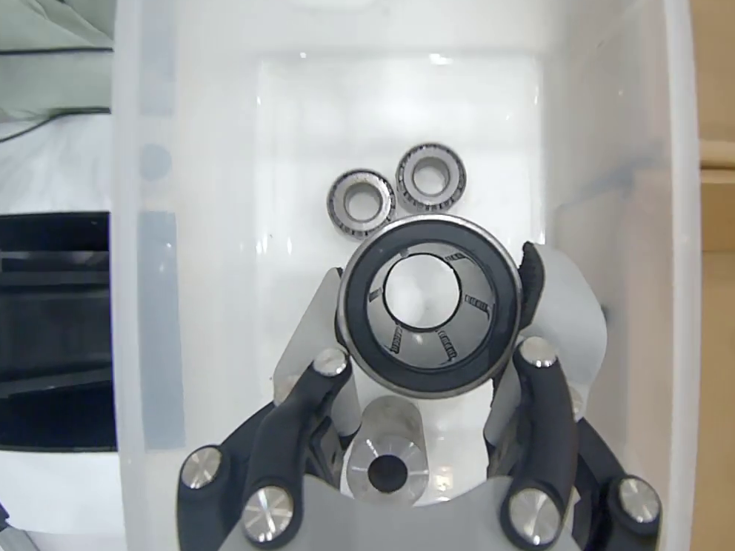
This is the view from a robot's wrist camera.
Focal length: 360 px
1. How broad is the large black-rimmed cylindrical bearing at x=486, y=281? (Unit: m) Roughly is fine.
0.05 meters
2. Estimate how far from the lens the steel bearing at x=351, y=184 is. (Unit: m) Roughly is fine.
0.19 meters
